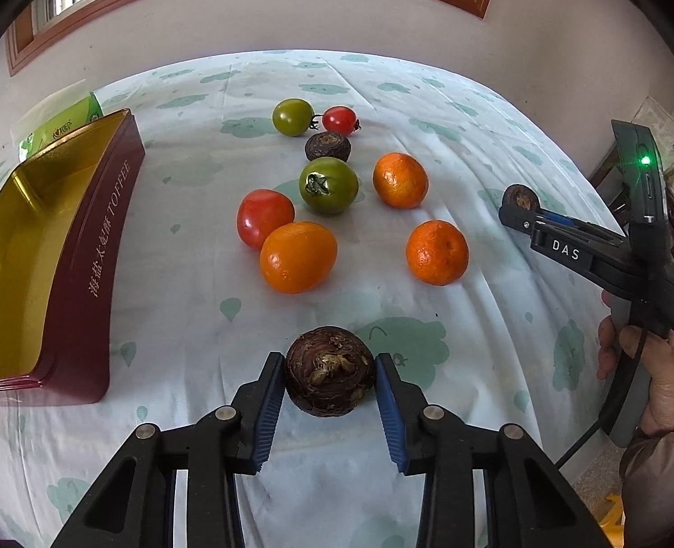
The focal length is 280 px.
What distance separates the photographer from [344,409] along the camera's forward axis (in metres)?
0.104

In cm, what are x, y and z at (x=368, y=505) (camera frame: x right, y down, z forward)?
(1.5, 10.4, 9.3)

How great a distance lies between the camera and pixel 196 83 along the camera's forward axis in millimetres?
305

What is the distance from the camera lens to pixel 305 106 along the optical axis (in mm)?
210

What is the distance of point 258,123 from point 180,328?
212 millimetres

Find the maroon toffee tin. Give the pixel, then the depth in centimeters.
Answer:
(98,254), 11.6 centimeters

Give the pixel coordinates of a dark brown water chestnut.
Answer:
[330, 375]

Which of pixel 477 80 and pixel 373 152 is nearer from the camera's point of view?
pixel 373 152

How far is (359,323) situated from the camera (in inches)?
5.58

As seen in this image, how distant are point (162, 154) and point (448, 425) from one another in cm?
28.0

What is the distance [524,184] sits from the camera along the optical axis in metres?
0.264

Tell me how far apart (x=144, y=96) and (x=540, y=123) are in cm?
146.0

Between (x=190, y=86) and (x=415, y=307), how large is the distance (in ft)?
1.390

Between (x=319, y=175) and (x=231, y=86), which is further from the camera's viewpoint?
(x=231, y=86)

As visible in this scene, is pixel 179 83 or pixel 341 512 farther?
pixel 179 83

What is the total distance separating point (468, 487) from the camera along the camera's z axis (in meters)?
0.045

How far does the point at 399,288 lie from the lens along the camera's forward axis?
0.157 meters

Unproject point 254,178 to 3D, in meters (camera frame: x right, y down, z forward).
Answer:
(-0.061, -0.071, 0.191)

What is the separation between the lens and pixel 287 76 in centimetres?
33.0
